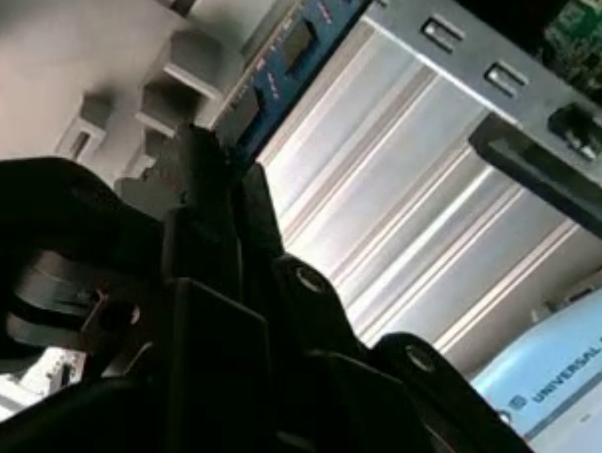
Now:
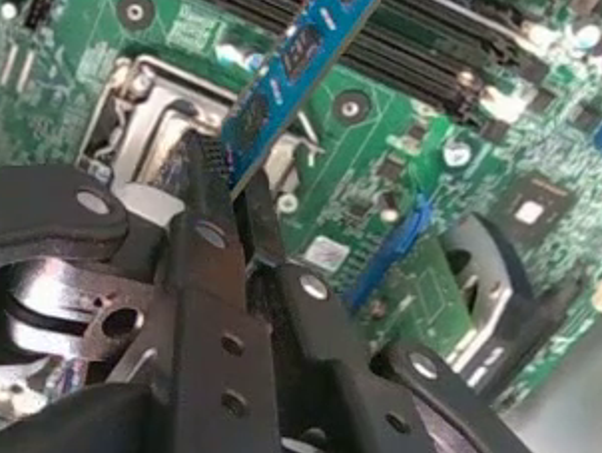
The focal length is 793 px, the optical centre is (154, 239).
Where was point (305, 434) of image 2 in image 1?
on the gripper
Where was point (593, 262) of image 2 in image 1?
out of view
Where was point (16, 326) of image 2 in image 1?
moved
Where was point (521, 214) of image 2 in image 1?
out of view
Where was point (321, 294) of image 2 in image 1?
moved
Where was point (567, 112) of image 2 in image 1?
out of view
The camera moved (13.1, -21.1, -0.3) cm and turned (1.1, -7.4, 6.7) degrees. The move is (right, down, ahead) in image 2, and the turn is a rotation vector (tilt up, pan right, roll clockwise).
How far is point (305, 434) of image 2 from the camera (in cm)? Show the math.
Same point in image 1: it moves with the camera, so can't triangulate
Depth ≈ 10.3 cm
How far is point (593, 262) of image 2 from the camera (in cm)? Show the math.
Same point in image 1: out of view, so can't triangulate
Depth ≈ 27.3 cm
